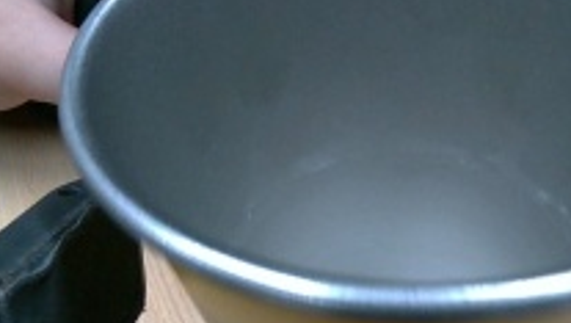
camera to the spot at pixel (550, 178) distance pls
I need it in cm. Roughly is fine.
11 centimeters

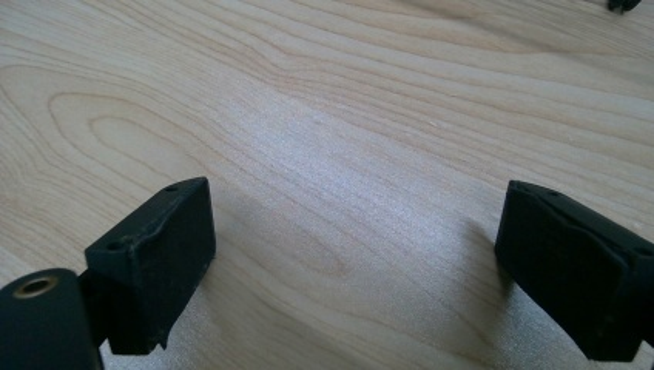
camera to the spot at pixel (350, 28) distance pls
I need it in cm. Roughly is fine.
14 centimeters

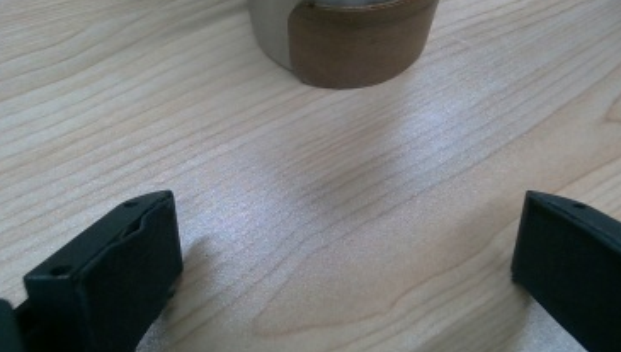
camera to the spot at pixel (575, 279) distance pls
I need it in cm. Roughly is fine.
7 centimeters

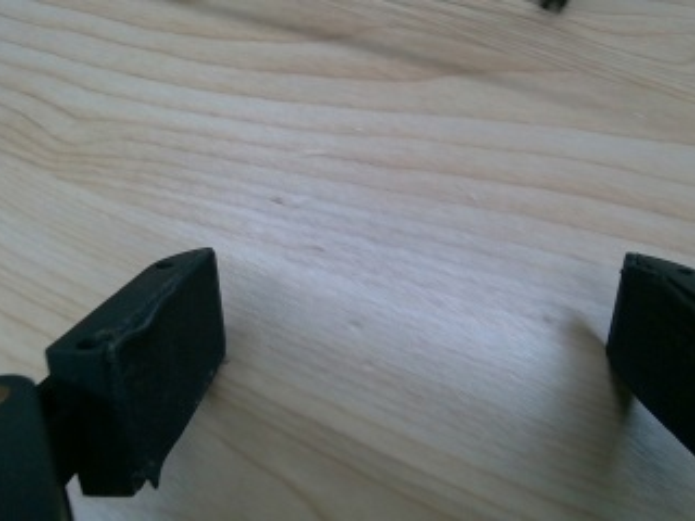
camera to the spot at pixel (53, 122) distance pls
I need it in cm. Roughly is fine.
13 centimeters

